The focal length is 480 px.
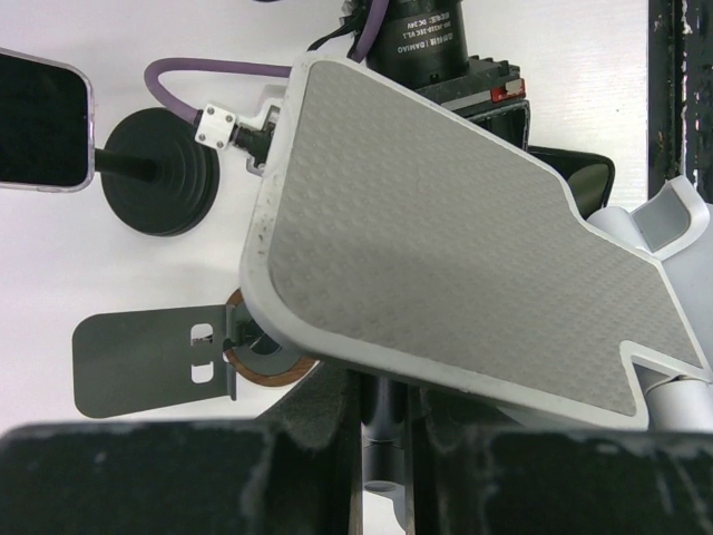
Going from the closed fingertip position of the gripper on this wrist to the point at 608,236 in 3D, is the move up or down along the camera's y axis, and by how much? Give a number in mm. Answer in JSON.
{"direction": "up", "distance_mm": 26}

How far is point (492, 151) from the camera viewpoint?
0.100m

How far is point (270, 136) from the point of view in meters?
0.251

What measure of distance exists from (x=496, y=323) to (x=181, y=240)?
1.344 ft

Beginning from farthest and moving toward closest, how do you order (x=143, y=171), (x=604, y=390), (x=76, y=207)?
(x=76, y=207) → (x=143, y=171) → (x=604, y=390)

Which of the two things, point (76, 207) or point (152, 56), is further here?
point (76, 207)

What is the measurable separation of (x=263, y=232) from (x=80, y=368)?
0.293 metres

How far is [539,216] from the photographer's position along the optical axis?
96mm

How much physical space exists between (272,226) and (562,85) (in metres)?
0.343

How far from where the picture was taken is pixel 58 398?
494 millimetres

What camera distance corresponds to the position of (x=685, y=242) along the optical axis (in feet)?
0.359

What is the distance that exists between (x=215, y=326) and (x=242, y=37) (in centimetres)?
24.4

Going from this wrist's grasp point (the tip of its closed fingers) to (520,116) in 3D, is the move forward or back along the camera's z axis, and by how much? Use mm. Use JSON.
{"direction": "forward", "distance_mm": 110}

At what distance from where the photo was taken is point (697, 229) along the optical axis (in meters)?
0.107

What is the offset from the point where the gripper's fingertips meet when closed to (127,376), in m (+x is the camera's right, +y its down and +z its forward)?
(-0.156, 0.051, 0.172)

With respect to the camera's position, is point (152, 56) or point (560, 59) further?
point (152, 56)

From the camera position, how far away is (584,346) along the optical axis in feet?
0.264

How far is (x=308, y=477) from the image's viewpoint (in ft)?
0.126

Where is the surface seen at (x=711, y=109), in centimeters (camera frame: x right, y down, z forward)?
(24.6, -11.0, 31.3)

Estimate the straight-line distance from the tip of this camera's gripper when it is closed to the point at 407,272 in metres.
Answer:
0.077

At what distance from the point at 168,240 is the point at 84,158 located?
0.500 ft

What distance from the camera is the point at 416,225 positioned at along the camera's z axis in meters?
0.080

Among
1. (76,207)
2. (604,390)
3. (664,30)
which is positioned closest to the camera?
(604,390)

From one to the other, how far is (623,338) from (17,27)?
0.594 metres

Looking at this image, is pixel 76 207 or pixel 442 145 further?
pixel 76 207

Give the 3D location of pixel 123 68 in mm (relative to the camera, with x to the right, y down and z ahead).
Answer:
(-210, -180, 450)

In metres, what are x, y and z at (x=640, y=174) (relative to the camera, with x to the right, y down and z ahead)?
(0.204, -0.067, 0.330)
